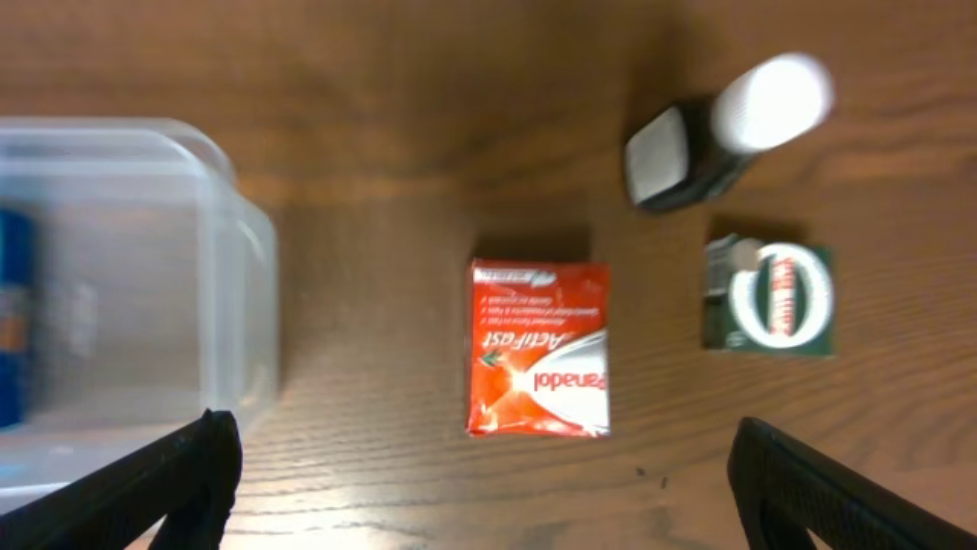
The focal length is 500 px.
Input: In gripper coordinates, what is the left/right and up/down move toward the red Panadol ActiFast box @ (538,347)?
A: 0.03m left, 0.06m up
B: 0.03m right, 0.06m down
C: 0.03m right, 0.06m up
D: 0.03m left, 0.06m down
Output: B
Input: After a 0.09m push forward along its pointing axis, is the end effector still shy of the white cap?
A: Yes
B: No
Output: A
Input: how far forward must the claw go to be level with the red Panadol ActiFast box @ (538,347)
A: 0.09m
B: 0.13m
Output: B
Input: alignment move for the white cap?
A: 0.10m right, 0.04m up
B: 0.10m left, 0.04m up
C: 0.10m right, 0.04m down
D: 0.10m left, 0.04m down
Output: A
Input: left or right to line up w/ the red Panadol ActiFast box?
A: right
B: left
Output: A
